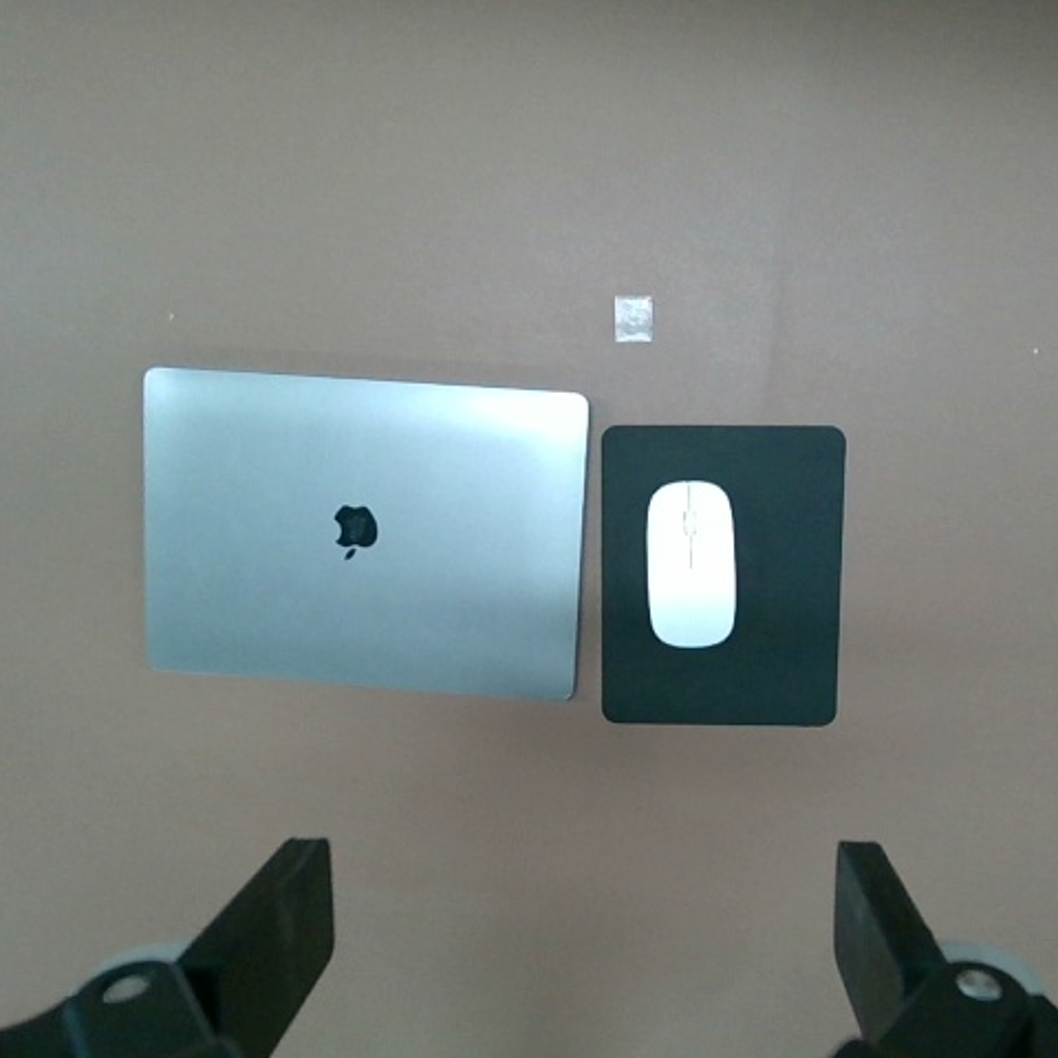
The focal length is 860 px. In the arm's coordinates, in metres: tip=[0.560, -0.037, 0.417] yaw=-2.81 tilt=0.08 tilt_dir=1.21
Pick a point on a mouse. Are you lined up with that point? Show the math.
Mouse: at (688, 512)
Spot straight below the gripper: (657, 537)
Offset right in the picture ≈ 0.023 m
Offset up in the picture ≈ 0.017 m
Picture right, in the arm's axes = (cos(yaw), sin(yaw)) = (cos(-2.81), sin(-2.81)) = (-0.946, -0.326)
Picture up, in the arm's axes = (-sin(yaw), cos(yaw)) = (0.326, -0.946)
Move = offset right * picture right + offset up * picture up = 0.023 * (-0.946, -0.326) + 0.017 * (0.326, -0.946) = (-0.016, -0.024) m
Target = tip + move = (0.560, -0.037) + (-0.016, -0.024) = (0.544, -0.061) m
Distance to move = sqrt((-0.016)^2 + (-0.024)^2) = 0.029 m
Lined up (within 0.02 m)? 0.029 >= 0.02, so no
